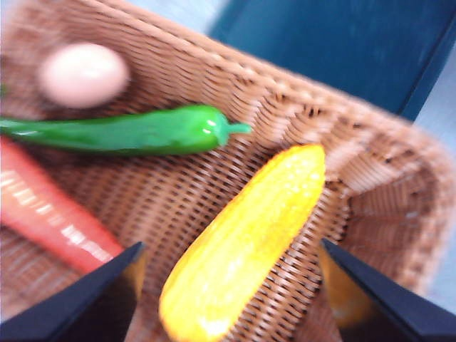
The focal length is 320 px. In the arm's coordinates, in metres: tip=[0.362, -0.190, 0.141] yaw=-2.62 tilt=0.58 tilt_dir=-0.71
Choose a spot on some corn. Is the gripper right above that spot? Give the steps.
Corn: at (245, 242)
Spot straight below the gripper: (259, 242)
Error right in the image ≈ -0.008 m
Error up in the image ≈ 0.000 m
Image right, in the arm's axes = (cos(yaw), sin(yaw)) = (cos(-2.62), sin(-2.62)) = (-0.867, -0.498)
Image up, in the arm's axes = (-sin(yaw), cos(yaw)) = (0.498, -0.867)
Move = error right × image right + error up × image up = -0.008 × (-0.867, -0.498) + 0.000 × (0.498, -0.867) = (0.007, 0.004) m
New position = tip + move = (0.362, -0.190) + (0.007, 0.004) = (0.369, -0.186) m
Length of the move = √(0.007² + 0.004²) = 0.008 m
Lined up (within 0.02 m)? 0.008 < 0.02, so yes
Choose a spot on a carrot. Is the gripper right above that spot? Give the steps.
Carrot: at (50, 214)
Spot straight below the gripper: (259, 242)
Error right in the image ≈ -0.133 m
Error up in the image ≈ 0.019 m
Image right, in the arm's axes = (cos(yaw), sin(yaw)) = (cos(-2.62), sin(-2.62)) = (-0.867, -0.498)
Image up, in the arm's axes = (-sin(yaw), cos(yaw)) = (0.498, -0.867)
Move = error right × image right + error up × image up = -0.133 × (-0.867, -0.498) + 0.019 × (0.498, -0.867) = (0.125, 0.050) m
New position = tip + move = (0.362, -0.190) + (0.125, 0.050) = (0.487, -0.140) m
Length of the move = √(0.125² + 0.050²) = 0.135 m
Lined up (within 0.02 m)? 0.135 ≥ 0.02, so no
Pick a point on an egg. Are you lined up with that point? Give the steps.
Egg: at (85, 74)
Spot straight below the gripper: (259, 242)
Error right in the image ≈ -0.117 m
Error up in the image ≈ 0.114 m
Image right, in the arm's axes = (cos(yaw), sin(yaw)) = (cos(-2.62), sin(-2.62)) = (-0.867, -0.498)
Image up, in the arm's axes = (-sin(yaw), cos(yaw)) = (0.498, -0.867)
Move = error right × image right + error up × image up = -0.117 × (-0.867, -0.498) + 0.114 × (0.498, -0.867) = (0.158, -0.041) m
New position = tip + move = (0.362, -0.190) + (0.158, -0.041) = (0.520, -0.231) m
Length of the move = √(0.158² + (-0.041)²) = 0.163 m
Lined up (within 0.02 m)? 0.163 ≥ 0.02, so no
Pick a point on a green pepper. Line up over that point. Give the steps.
Green pepper: at (135, 132)
Spot straight below the gripper: (259, 242)
Error right in the image ≈ -0.084 m
Error up in the image ≈ 0.074 m
Image right, in the arm's axes = (cos(yaw), sin(yaw)) = (cos(-2.62), sin(-2.62)) = (-0.867, -0.498)
Image up, in the arm's axes = (-sin(yaw), cos(yaw)) = (0.498, -0.867)
Move = error right × image right + error up × image up = -0.084 × (-0.867, -0.498) + 0.074 × (0.498, -0.867) = (0.110, -0.022) m
New position = tip + move = (0.362, -0.190) + (0.110, -0.022) = (0.472, -0.212) m
Length of the move = √(0.110² + (-0.022)²) = 0.112 m
Lined up to begin with (within 0.02 m)? 0.112 ≥ 0.02, so no
